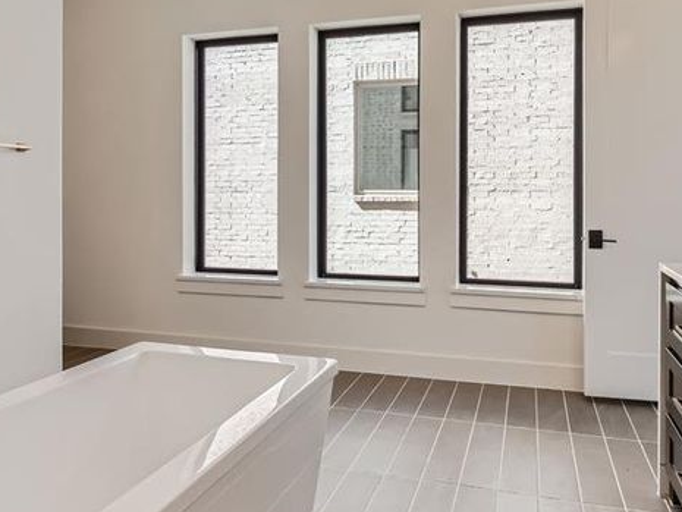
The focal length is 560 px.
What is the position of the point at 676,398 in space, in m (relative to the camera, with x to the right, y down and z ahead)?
(1.12, 0.46, 1.85)

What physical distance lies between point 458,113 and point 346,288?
1.27m

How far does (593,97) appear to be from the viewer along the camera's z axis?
2772mm

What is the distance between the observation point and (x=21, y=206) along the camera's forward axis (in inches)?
108

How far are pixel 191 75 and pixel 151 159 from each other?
0.63 meters

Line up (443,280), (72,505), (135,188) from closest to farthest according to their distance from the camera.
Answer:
(72,505)
(443,280)
(135,188)

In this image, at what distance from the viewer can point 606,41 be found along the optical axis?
8.90 ft

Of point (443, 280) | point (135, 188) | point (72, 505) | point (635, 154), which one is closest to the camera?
point (72, 505)

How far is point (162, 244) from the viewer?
3.98m

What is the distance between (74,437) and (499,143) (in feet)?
8.40

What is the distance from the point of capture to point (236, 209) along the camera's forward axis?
3931mm

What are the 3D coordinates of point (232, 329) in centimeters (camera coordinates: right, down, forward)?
(-70, 46, 387)

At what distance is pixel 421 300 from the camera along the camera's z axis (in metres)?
3.40

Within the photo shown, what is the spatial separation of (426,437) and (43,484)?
1.53 meters

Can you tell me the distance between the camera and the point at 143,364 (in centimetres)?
210

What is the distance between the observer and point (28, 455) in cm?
172

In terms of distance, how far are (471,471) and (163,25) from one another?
330 centimetres

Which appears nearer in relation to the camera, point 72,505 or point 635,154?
point 72,505

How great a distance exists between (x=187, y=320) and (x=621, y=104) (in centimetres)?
302

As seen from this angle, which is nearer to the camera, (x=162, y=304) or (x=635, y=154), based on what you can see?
(x=635, y=154)

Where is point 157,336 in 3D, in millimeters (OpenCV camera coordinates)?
(-1231, 524, 4072)

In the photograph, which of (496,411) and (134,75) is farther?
(134,75)

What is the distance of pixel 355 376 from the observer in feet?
11.5
